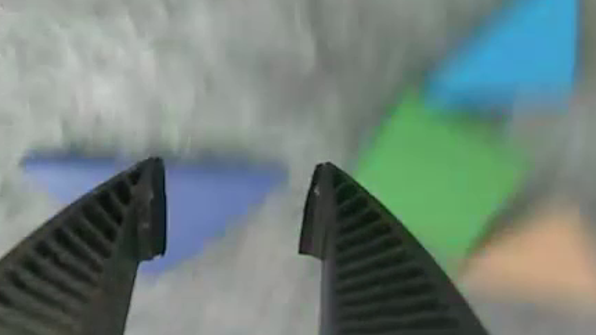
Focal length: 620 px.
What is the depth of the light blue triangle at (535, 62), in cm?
14.7
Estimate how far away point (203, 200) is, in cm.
16.7
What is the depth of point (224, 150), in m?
0.16
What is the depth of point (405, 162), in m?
0.16
